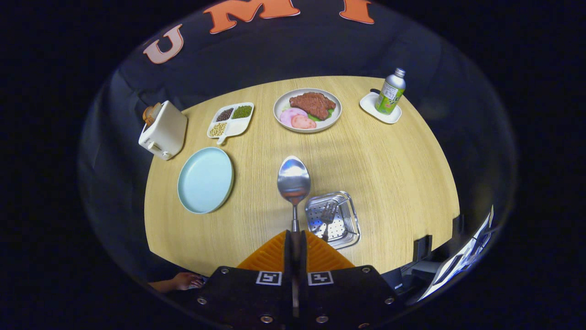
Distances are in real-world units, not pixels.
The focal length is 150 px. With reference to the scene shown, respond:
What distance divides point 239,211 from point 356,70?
0.842 m

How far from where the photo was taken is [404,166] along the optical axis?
0.327 metres

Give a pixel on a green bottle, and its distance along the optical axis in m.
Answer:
(390, 91), 0.301 m

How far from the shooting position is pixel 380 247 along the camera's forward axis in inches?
10.26

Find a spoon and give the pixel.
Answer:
(294,182)

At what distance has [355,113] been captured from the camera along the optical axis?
41.3cm

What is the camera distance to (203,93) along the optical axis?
639 millimetres

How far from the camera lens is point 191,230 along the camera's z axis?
0.332m

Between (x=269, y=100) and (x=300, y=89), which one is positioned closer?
(x=300, y=89)

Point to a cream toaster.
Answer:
[163, 130]

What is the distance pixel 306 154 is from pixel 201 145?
1.243 ft

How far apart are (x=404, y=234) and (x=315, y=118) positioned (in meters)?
0.435

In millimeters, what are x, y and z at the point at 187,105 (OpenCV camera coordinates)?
(-730, -506, 714)

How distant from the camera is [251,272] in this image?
62 millimetres

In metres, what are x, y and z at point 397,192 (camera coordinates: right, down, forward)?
(0.246, 0.061, 0.305)

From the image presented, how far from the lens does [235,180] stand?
1.235 ft

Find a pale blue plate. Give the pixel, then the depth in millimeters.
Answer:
(205, 179), 381 millimeters

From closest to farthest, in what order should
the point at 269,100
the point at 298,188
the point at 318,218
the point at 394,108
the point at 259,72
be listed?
the point at 298,188 < the point at 318,218 < the point at 394,108 < the point at 269,100 < the point at 259,72

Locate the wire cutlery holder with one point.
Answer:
(338, 219)

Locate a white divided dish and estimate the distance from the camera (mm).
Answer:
[230, 120], 459 mm

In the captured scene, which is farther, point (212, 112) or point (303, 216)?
point (212, 112)

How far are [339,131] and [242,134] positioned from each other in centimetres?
29.0

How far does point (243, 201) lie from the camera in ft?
1.150
